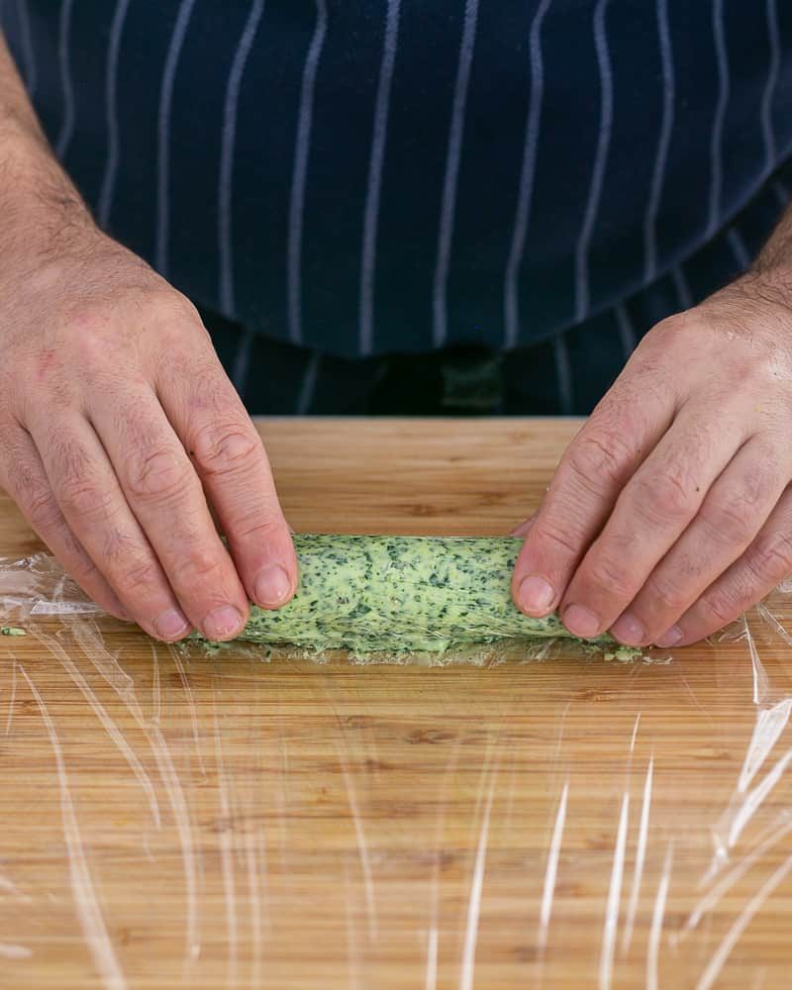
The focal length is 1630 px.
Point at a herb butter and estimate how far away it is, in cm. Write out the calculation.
Position in the image: (399, 596)
Opposite edges: (250, 611), (607, 638)
Span in pixels = sqrt((607 - 250)**2 + (638 - 611)**2) = 358 px
Actual span ~ 10.5 cm
Depth = focal length * actual span / span in pixels = 1630 * 10.5 / 358 = 47.8 cm
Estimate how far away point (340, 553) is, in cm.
48.3
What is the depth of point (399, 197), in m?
0.58
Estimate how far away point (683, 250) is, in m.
0.60
